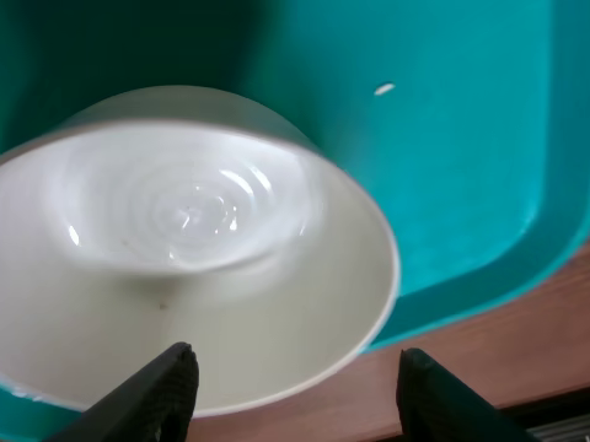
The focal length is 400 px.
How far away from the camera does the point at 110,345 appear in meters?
0.142

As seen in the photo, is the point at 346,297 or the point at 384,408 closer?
the point at 346,297

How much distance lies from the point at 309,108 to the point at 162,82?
0.045 m

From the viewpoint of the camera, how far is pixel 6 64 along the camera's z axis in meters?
0.107

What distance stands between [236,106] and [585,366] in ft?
1.102

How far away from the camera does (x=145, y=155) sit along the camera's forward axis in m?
0.126

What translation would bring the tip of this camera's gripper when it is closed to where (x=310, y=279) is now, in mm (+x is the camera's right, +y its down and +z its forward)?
(6, -12, 59)

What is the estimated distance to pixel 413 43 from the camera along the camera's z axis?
11.9cm

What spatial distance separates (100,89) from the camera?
11.5 centimetres

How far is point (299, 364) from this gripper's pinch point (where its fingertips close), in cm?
5.5

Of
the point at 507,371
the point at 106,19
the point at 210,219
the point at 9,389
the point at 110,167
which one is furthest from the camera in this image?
the point at 507,371

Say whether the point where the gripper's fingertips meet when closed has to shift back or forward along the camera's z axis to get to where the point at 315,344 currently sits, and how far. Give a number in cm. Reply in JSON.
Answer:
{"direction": "forward", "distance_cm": 5.1}

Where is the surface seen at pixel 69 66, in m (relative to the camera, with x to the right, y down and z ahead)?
(-0.062, -0.043, 0.110)

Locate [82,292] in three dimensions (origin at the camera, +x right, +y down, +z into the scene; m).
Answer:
(-0.076, 0.026, 0.142)

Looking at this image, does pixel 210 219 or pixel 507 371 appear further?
pixel 507 371

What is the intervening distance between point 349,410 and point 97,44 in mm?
274

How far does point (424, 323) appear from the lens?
0.194 meters

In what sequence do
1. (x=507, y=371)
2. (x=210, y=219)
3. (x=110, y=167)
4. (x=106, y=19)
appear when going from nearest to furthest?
(x=106, y=19) → (x=110, y=167) → (x=210, y=219) → (x=507, y=371)

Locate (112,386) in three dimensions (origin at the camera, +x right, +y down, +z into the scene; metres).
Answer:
(-0.062, 0.057, 0.136)

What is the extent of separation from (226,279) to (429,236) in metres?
0.090

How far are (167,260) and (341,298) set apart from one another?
0.226 feet

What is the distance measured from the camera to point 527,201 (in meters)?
0.171

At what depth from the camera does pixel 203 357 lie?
0.155m

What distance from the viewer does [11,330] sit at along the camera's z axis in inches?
4.54

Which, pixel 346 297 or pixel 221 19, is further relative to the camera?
pixel 346 297

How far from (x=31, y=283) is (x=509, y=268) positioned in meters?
0.196

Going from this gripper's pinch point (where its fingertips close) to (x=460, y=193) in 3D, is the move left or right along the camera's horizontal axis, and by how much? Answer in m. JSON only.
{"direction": "right", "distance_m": 0.067}
